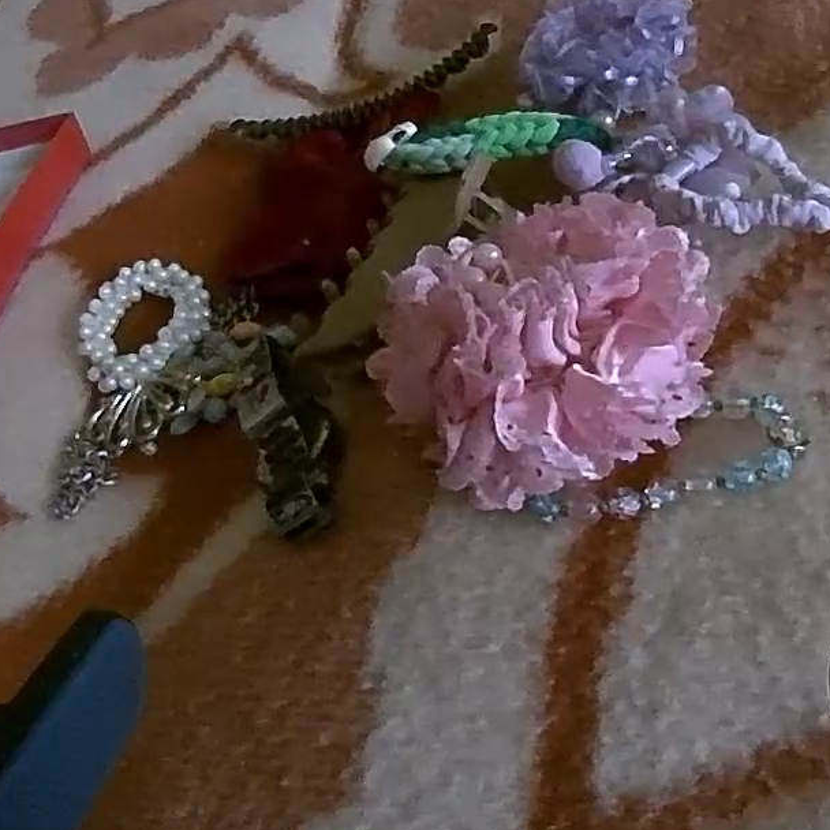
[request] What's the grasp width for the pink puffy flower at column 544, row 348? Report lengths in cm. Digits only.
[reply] 8.3
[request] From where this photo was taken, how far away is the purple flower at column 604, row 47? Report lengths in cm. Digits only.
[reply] 31.0
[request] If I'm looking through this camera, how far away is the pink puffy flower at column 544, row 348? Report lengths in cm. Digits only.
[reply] 19.3
